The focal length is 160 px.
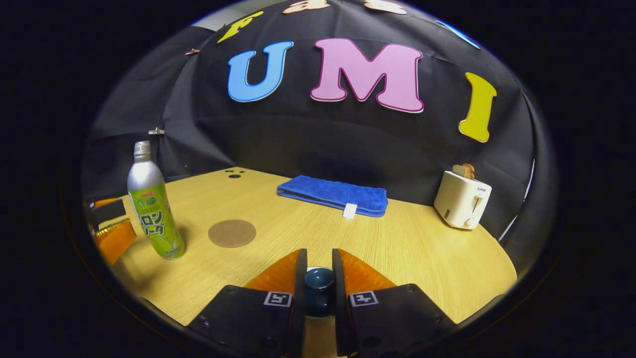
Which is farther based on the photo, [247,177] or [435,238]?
[247,177]

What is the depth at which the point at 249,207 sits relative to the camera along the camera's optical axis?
0.414 m

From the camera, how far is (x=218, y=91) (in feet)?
1.815

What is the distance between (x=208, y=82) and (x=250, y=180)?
70.0 cm

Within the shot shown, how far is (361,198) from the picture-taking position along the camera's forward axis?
0.516m

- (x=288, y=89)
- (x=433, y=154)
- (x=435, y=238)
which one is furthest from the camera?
(x=288, y=89)

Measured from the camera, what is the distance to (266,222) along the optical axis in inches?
13.64

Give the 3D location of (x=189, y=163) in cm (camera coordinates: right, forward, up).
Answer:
(-65.8, 60.5, 11.6)

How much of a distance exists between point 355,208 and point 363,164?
21.4 cm

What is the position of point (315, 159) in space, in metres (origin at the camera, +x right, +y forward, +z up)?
(-0.015, 0.638, 0.111)

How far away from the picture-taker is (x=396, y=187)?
57.8 cm

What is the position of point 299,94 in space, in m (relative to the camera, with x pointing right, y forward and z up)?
(-0.074, 0.514, 0.382)

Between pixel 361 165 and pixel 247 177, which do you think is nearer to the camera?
pixel 361 165

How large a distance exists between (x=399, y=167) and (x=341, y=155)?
0.229 meters

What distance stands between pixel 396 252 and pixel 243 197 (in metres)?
0.469

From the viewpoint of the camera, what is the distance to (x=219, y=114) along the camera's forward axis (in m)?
0.632

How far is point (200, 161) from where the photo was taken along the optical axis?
0.659m

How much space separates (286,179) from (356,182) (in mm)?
312

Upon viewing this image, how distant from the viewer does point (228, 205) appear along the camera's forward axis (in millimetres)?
397

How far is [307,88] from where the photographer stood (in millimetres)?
492

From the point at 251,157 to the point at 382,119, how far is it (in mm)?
621

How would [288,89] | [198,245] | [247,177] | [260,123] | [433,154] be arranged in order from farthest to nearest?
[247,177] > [260,123] > [288,89] > [433,154] > [198,245]

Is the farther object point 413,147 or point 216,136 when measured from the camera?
point 216,136
